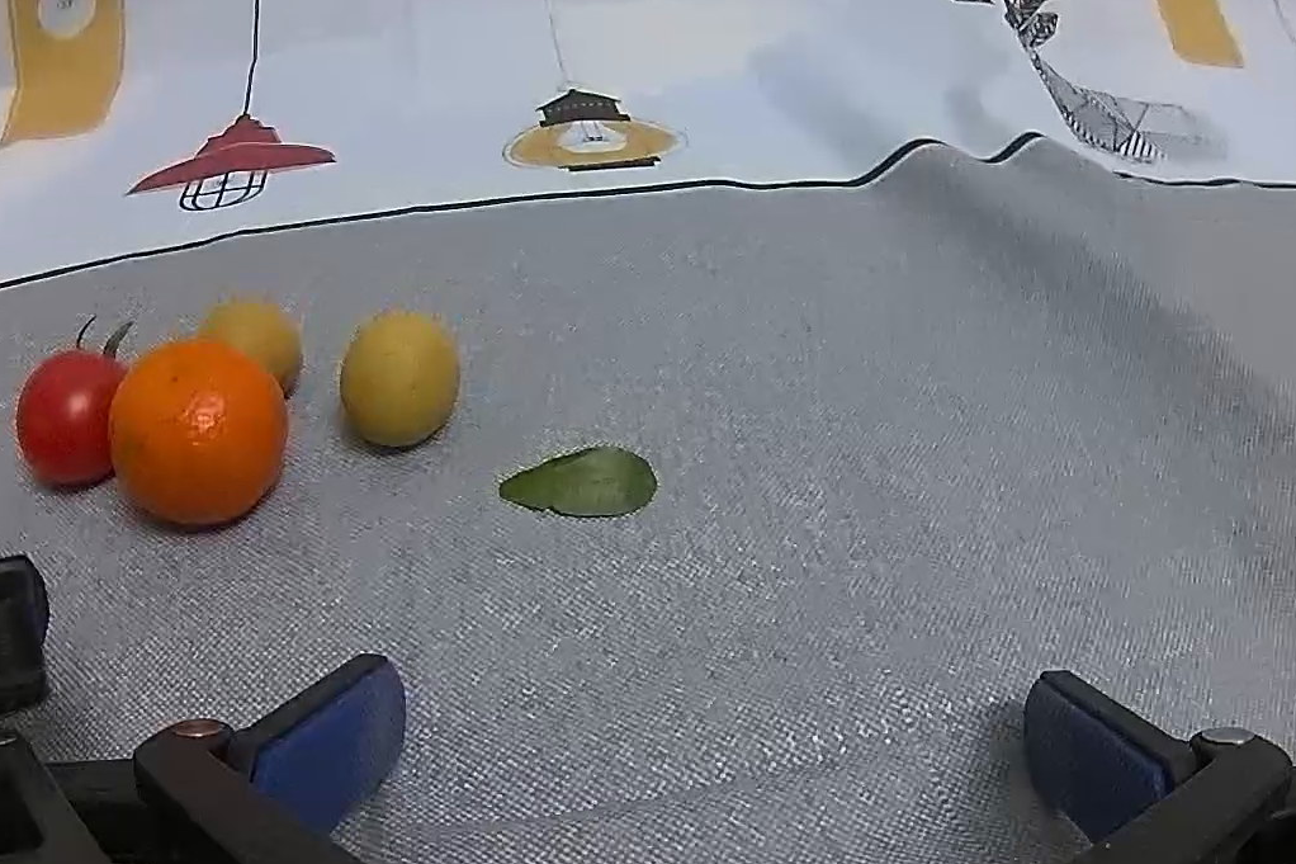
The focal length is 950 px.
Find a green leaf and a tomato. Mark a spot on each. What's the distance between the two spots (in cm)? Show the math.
Green leaf: at (581, 482), depth ≈ 19.3 cm
Tomato: at (64, 416), depth ≈ 17.5 cm
Offset in the image plane ≈ 11.8 cm
Depth offset = 19.3 - 17.5 = 1.8 cm
Straight-line distance = √(offset in the image plane² + depth offset²) = √(11.8² + 1.8²) = 11.9 cm
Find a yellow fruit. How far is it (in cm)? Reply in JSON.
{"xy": [400, 378], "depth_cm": 19.2}
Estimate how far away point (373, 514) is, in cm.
18.2
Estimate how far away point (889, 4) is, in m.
0.42
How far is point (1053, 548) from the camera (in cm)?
18.3
